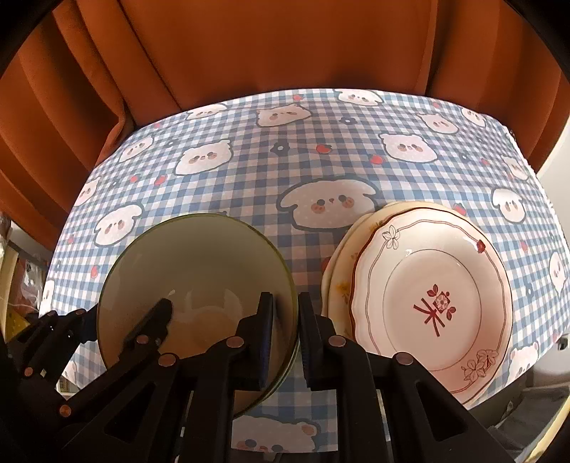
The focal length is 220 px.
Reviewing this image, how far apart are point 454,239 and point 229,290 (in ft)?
0.679

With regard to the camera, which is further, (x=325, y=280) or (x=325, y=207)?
(x=325, y=207)

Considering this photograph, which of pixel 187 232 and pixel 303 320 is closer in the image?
pixel 303 320

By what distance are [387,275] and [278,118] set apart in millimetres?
327

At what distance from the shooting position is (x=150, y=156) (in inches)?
13.83

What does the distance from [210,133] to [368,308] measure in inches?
15.06

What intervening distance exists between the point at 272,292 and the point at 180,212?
0.696 feet

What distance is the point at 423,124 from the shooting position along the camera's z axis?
1.057ft

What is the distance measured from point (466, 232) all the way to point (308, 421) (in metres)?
0.231

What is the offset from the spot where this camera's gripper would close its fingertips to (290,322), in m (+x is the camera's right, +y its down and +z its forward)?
(0.002, 0.001, -0.029)

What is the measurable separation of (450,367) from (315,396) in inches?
4.91

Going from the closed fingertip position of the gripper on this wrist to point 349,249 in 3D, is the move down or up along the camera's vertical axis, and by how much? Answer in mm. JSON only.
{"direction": "up", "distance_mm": 32}

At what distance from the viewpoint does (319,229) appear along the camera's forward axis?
0.234 meters

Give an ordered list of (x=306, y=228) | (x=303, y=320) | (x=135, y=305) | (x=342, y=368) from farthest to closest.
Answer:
(x=306, y=228)
(x=135, y=305)
(x=303, y=320)
(x=342, y=368)

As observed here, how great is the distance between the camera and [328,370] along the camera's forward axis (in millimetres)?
67

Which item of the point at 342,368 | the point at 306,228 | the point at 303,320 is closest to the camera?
the point at 342,368

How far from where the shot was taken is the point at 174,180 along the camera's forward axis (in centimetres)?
30.2

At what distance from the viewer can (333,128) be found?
0.322 metres

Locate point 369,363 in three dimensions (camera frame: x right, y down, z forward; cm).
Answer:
(3.3, 4.5, 7.0)

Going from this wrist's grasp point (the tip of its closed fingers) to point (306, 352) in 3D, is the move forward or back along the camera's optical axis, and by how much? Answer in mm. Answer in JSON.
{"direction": "back", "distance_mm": 52}

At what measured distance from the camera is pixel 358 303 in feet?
0.473

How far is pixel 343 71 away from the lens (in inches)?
13.85

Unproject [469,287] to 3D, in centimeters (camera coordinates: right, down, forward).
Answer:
(18.3, 4.3, 15.5)

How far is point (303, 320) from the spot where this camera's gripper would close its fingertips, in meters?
0.038

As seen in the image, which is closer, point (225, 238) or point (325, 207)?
point (225, 238)

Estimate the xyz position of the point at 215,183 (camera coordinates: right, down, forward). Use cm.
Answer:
(-9.3, -8.4, 28.5)

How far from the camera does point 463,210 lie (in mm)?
226
